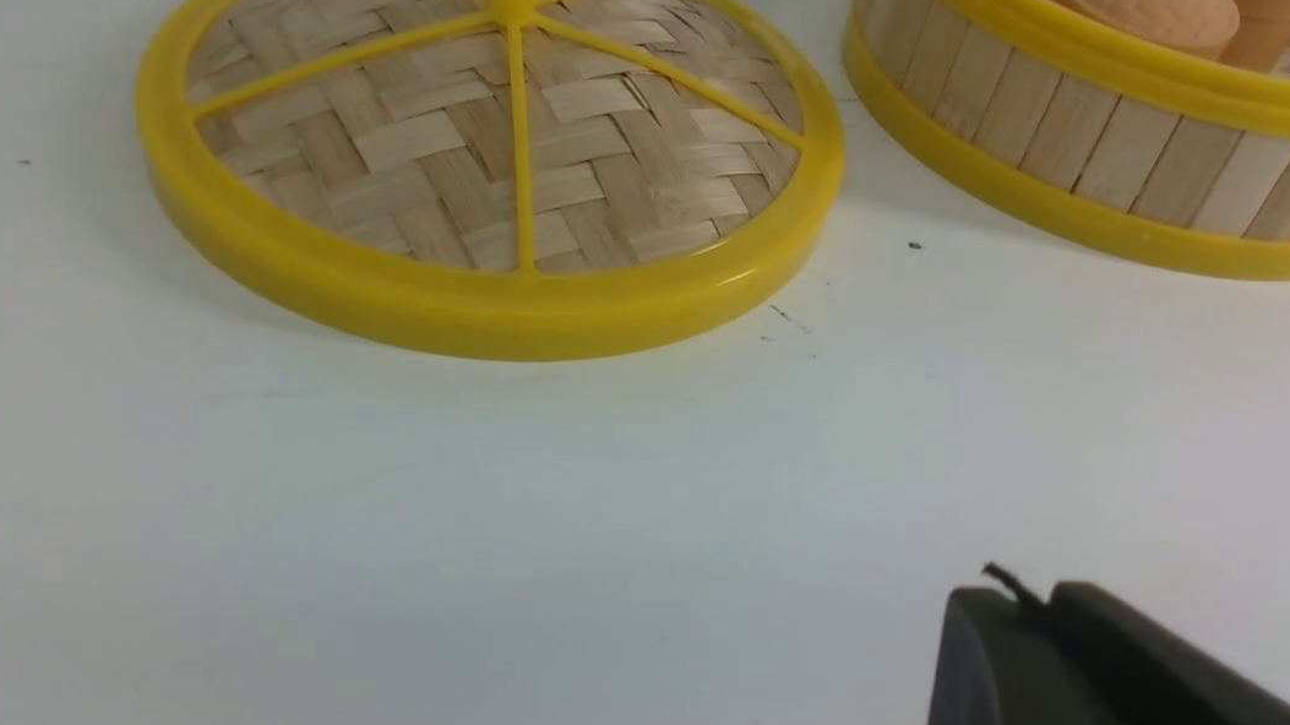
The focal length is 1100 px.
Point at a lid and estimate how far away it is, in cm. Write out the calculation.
Position in the image: (403, 58)
Edge pixels: (197, 146), (839, 146)
Apparent span = 839 - 197 = 642 px
Real span ≈ 19.5 cm
Depth = focal length · real span / apparent span = 1100 · 19.5 / 642 = 33.4 cm
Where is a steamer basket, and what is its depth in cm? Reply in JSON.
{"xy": [1187, 162], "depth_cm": 33.6}
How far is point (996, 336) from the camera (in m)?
0.324
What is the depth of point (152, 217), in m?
0.309
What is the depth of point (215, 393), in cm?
26.7
